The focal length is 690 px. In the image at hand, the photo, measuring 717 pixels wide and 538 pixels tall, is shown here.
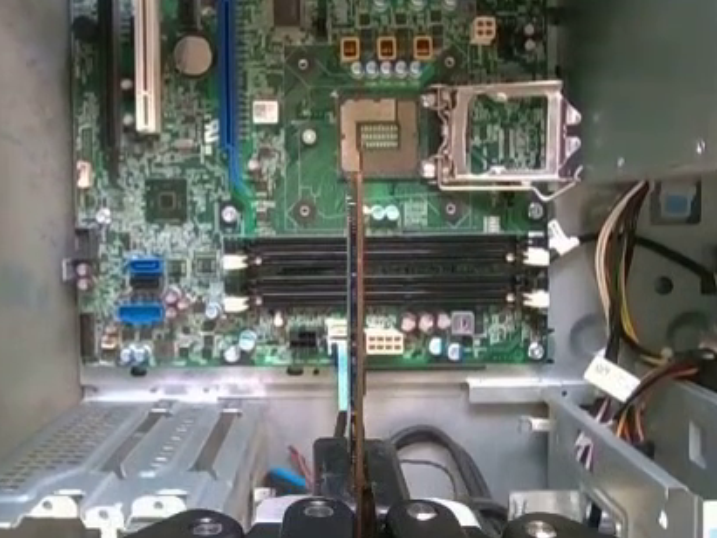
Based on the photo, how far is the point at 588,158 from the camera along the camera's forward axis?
0.327 m

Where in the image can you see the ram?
[355,311]

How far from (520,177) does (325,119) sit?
101 millimetres

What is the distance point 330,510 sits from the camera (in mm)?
122

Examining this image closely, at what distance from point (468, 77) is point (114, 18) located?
18.3 centimetres

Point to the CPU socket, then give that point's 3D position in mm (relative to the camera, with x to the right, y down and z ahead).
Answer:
(496, 137), at (70, -68, 357)

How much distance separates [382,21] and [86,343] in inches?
8.88

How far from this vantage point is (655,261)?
377 mm

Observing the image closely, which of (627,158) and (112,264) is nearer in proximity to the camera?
(627,158)

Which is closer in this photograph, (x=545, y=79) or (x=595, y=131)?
(x=595, y=131)

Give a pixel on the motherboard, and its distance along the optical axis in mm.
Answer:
(307, 170), 354 mm

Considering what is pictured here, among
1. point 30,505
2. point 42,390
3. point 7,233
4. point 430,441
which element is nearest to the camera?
point 30,505

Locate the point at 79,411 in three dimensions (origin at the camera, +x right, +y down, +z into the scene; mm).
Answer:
(-142, 72, 343)

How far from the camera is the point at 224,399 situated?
370 mm

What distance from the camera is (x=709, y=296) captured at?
1.245ft

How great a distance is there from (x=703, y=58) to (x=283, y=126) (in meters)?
0.195

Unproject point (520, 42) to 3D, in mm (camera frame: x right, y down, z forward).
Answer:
(82, -115, 352)

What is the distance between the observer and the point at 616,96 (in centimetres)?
29.7

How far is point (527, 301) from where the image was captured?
351mm

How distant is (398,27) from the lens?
351 millimetres
